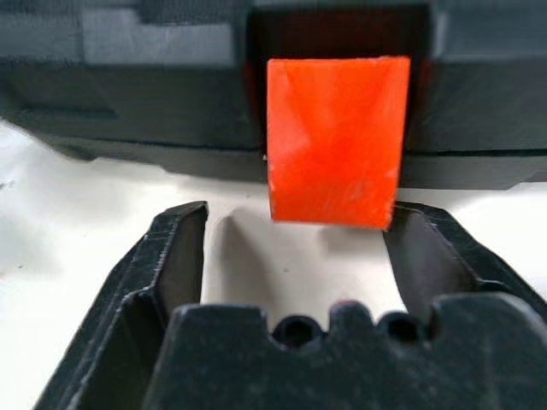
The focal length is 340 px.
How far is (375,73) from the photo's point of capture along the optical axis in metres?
0.07

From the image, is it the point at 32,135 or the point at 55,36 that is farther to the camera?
the point at 32,135

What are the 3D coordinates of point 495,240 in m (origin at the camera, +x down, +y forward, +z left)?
(0.011, 0.099, -0.067)

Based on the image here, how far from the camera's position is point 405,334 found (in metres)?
0.06

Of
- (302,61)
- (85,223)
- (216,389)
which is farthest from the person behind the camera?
(85,223)

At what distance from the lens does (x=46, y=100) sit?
0.09m

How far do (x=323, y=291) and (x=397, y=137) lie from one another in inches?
2.11

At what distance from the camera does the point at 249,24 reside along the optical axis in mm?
66

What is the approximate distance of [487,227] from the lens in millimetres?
102

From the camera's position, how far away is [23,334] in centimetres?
10.8

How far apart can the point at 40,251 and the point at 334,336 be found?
115 millimetres

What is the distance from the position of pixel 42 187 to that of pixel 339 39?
0.418ft

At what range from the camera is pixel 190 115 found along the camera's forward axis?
0.274ft

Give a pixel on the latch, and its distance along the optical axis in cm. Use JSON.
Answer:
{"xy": [336, 137], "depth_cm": 7.1}

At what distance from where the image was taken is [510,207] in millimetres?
105

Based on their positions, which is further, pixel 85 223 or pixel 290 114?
pixel 85 223

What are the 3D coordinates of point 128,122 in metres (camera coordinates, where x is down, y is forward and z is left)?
(-0.022, 0.092, 0.039)
